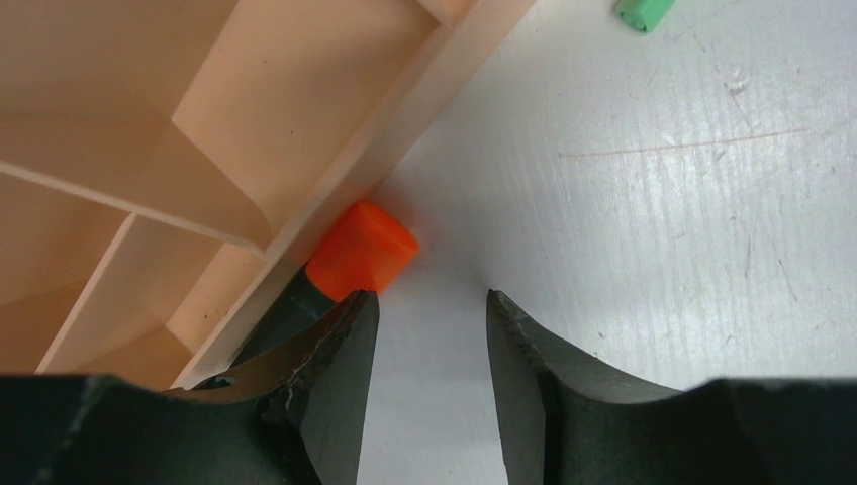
Going by the picture alone, is the orange cap located at (x=367, y=250) up or down from the green cap located at (x=641, y=22)? One word. down
To align with the stationary gripper, must the orange cap located at (x=367, y=250) move right? Reply YES or NO. YES
With the gripper not moving, is it right or left that the green cap located at (x=641, y=22) must go in the image to align with it? left
Would a 3 cm advance of the gripper leave its fingertips short of the spot where they're even with the green cap located at (x=641, y=22)? Reply YES or NO. YES
